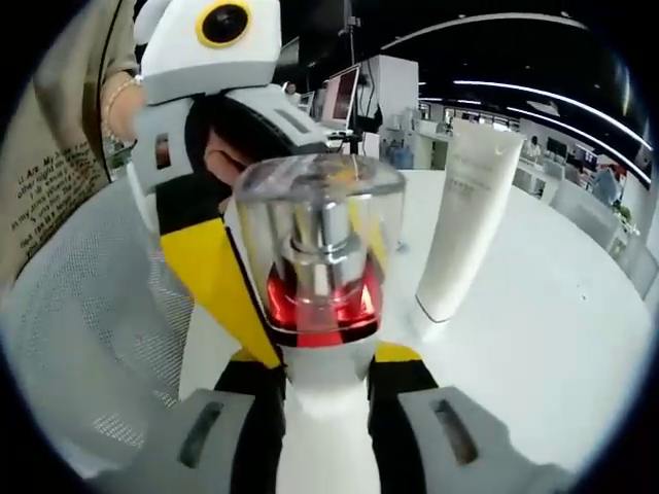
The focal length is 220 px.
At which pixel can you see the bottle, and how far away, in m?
(319,247), 0.051 m

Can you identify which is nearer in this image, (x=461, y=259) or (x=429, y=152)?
(x=461, y=259)

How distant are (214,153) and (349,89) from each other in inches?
26.02

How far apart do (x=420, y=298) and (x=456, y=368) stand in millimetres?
78

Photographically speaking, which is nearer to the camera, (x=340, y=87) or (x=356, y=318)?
(x=356, y=318)

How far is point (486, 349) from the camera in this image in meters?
0.156

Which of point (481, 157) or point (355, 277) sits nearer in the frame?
point (355, 277)

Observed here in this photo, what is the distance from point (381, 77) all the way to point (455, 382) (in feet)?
15.937

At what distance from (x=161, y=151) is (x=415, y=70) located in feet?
17.698

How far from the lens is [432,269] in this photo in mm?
158

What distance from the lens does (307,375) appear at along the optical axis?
2.99 inches

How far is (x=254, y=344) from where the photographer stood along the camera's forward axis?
69 mm

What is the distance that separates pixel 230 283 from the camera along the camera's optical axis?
6.0cm

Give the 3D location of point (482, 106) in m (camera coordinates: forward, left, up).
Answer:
(3.413, -3.765, 3.415)

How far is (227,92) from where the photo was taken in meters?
0.088

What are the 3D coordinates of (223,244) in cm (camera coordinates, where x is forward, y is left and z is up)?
(5.9, 3.1, 0.1)

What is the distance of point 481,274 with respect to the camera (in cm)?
25.0

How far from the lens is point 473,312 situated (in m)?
0.199
